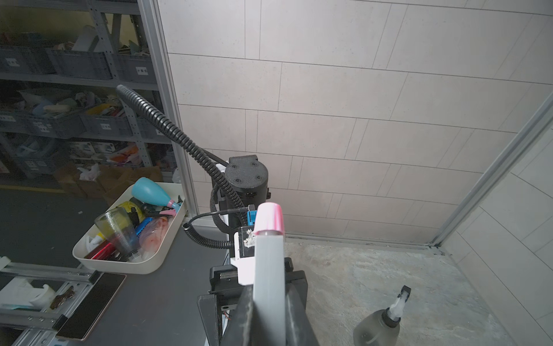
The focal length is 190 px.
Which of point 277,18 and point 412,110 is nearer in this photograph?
point 277,18

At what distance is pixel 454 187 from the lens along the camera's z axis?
67.9 centimetres

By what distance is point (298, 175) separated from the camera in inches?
27.41

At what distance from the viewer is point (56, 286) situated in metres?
0.580

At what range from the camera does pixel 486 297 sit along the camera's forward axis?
2.050ft

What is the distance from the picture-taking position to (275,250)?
0.087 metres

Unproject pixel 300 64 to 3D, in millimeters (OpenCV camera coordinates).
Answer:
(84, -291, 507)

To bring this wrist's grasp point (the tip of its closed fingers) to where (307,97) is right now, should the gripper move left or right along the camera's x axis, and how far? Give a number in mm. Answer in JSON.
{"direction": "right", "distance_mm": 111}

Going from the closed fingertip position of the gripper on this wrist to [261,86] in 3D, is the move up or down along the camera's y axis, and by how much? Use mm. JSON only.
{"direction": "up", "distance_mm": 304}

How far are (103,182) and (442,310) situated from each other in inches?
99.60

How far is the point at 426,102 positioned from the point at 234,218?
24.40 inches

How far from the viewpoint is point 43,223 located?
1717 mm

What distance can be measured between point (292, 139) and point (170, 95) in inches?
14.84

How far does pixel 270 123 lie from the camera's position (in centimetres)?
60.0

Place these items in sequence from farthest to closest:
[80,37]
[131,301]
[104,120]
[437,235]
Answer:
[104,120] > [80,37] > [437,235] > [131,301]

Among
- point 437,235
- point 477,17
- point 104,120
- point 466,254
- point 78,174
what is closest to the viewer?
point 477,17

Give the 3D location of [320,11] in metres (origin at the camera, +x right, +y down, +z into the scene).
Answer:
(0.123, -0.370, 0.447)

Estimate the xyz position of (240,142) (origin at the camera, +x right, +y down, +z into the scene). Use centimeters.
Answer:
(-9.3, -12.7, 64.0)

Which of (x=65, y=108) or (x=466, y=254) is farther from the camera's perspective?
(x=65, y=108)

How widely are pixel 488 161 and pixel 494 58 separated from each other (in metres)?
0.304

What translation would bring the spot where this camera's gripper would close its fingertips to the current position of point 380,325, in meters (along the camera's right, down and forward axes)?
(0.258, 0.251, 0.349)

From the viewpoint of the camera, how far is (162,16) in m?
0.468

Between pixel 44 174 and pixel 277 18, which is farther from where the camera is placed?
pixel 44 174

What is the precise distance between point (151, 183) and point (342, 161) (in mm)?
725

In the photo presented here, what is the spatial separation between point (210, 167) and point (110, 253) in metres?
0.664

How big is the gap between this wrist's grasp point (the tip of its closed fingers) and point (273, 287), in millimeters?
18

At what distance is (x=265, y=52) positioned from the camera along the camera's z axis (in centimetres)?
49.8
